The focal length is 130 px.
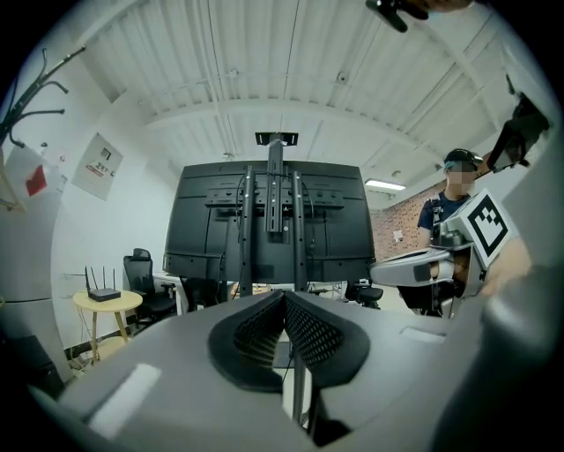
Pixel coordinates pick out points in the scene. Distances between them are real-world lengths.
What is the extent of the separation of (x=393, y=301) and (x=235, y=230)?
4.072 meters

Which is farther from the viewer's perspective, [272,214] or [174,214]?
[174,214]

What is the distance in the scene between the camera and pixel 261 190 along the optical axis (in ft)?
1.951

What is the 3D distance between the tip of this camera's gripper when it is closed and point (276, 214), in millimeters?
464

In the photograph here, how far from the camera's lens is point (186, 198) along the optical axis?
673 millimetres

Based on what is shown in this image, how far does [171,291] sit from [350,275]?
2263 millimetres

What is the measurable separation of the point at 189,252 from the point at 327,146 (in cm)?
244.4

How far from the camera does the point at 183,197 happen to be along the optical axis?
2.216 feet

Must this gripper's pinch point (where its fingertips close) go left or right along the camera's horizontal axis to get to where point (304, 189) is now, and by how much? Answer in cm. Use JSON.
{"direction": "right", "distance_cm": 9.9}

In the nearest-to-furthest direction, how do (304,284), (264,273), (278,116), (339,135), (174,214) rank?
(304,284)
(264,273)
(174,214)
(278,116)
(339,135)

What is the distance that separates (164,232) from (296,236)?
2721 millimetres

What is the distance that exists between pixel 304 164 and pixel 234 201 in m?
0.475

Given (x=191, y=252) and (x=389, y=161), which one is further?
(x=389, y=161)

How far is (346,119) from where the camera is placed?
4.439ft

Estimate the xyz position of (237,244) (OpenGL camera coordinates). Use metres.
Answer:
(-0.199, -0.080, -0.585)

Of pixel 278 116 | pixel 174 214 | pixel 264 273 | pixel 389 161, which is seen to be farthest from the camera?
pixel 389 161

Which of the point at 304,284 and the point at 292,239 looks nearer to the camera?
the point at 304,284

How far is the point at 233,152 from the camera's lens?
84.08 inches

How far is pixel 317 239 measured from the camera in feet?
2.062

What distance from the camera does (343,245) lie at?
62.3 centimetres

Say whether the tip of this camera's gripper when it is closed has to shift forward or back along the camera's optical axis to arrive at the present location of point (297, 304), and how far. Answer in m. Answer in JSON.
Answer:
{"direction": "back", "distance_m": 0.021}

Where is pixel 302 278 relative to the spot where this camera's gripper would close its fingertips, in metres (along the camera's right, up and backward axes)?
(0.069, -0.135, -0.350)

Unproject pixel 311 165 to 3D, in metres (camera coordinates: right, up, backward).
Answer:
(0.183, 0.372, -0.757)

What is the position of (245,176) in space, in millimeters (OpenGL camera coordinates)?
(-160, 225, -560)

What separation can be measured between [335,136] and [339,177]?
165.5 cm

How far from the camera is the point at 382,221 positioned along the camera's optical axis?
12.217 ft

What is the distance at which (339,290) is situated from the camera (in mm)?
2164
